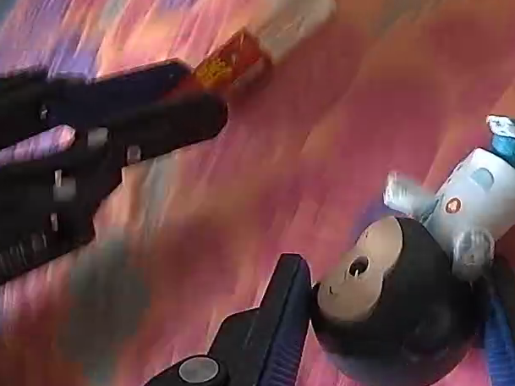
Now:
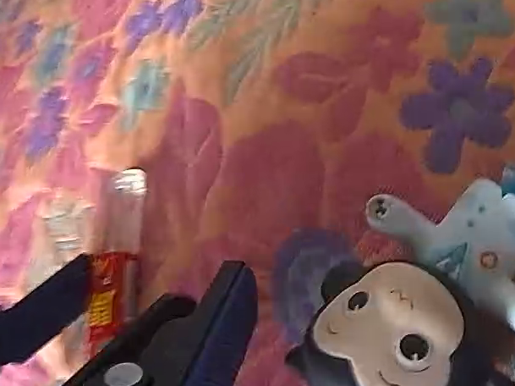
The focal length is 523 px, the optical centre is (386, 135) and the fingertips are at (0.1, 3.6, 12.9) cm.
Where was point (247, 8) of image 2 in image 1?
out of view
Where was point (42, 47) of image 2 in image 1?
out of view
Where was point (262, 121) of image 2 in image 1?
[403, 67]
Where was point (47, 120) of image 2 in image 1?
out of view
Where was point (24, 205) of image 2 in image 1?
[140, 53]
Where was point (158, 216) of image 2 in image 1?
[269, 117]
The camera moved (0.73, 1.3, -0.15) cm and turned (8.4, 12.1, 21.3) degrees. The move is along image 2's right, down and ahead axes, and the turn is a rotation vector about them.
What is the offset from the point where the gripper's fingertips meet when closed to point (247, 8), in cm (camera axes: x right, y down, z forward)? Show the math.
Same point in image 1: out of view, so can't triangulate
Estimated depth ≈ 20.3 cm
Right of the camera ≈ -5.7 cm
Down from the camera ≈ -5.2 cm
Offset = (right, down, depth) − fingertips = (-5.7, -5.2, 20.3) − (0.1, 3.6, 12.9) = (-5.8, -8.8, 7.4) cm
Would the fingertips close on that exact spot? no
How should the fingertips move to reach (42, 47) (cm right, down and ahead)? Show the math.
Same point in image 1: out of view, so can't triangulate
Estimated depth ≈ 26.8 cm
Right of the camera ≈ -21.2 cm
Down from the camera ≈ -5.4 cm
Offset = (right, down, depth) − fingertips = (-21.2, -5.4, 26.8) − (0.1, 3.6, 12.9) = (-21.3, -9.0, 13.9) cm
Would the fingertips close on that exact spot? no
